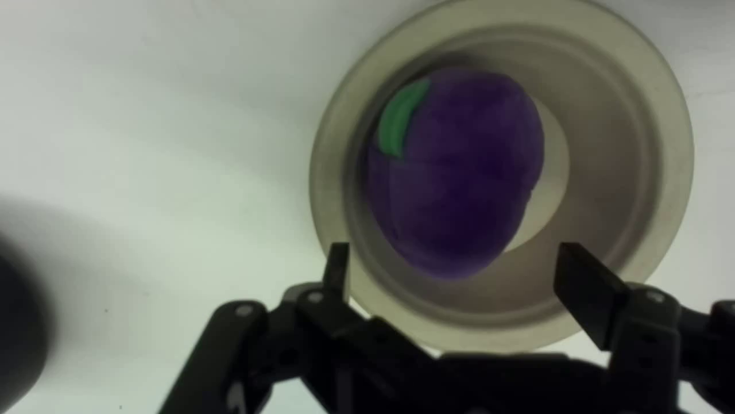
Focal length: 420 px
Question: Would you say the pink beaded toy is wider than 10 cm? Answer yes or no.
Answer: I don't see a pink beaded toy.

